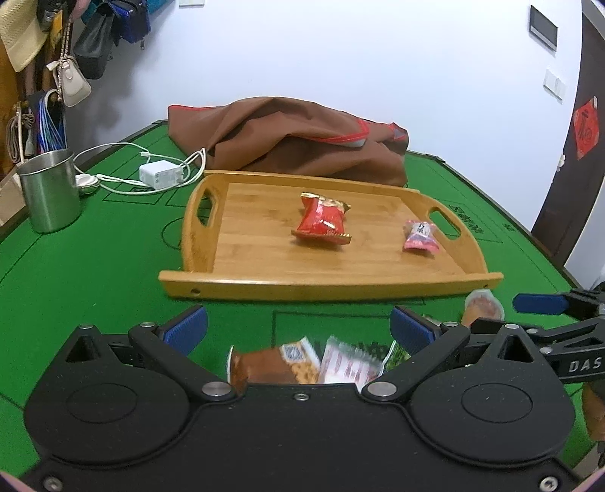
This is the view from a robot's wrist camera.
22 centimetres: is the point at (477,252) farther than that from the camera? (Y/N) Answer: Y.
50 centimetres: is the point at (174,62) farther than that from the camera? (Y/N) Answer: Y.
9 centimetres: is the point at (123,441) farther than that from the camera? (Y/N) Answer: N.
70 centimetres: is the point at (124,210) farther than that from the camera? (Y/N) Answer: N.
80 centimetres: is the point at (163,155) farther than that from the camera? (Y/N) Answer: N.
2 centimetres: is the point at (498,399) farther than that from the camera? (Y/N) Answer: Y.
